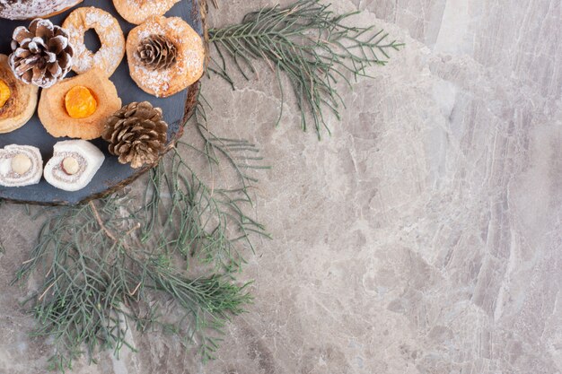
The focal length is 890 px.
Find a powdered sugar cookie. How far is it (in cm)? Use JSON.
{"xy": [162, 66], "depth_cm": 69.1}
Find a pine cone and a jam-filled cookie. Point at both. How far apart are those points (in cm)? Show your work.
Pine cone: at (40, 53), depth ≈ 66.8 cm
Jam-filled cookie: at (79, 106), depth ≈ 68.4 cm
Offset in the image plane ≈ 4.6 cm
Depth offset = 68.4 − 66.8 = 1.6 cm
Total distance = √(offset in the image plane² + depth offset²) = √(4.6² + 1.6²) = 4.9 cm
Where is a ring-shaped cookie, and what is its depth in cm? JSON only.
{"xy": [104, 35], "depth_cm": 69.5}
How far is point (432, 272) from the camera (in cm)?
81.3
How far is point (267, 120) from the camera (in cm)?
79.9
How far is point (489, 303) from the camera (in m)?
0.816
